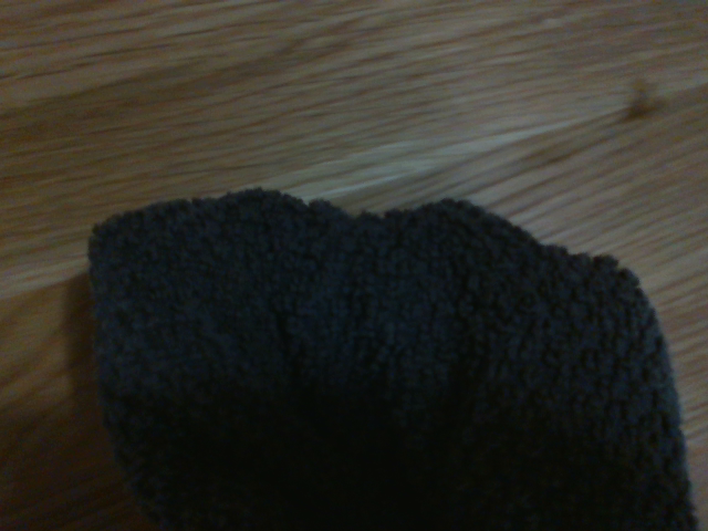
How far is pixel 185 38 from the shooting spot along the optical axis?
0.672ft

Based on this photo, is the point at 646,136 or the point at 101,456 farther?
the point at 646,136

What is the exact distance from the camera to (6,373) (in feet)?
0.61

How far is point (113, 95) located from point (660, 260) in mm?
174

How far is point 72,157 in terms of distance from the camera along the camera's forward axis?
196 mm

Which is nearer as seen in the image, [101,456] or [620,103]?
[101,456]

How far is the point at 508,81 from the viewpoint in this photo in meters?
0.21

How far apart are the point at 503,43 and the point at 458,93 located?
0.02 meters

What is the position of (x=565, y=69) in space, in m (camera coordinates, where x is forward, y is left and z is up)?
(0.217, -0.068, 0.061)

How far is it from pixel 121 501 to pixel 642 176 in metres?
0.18

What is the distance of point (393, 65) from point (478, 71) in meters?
0.03

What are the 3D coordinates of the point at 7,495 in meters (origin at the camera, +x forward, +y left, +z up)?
(0.183, 0.094, -0.064)

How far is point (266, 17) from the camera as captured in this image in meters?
0.21

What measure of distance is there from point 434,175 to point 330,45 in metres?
0.05

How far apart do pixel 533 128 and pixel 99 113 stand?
133 millimetres

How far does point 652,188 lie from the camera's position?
0.21m

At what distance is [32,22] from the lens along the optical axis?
0.20m

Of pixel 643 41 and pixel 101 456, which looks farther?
pixel 643 41

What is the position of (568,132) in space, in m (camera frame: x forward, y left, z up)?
(0.215, -0.068, 0.040)

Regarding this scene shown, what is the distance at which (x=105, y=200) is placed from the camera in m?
0.20

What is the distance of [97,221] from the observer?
19.5 cm
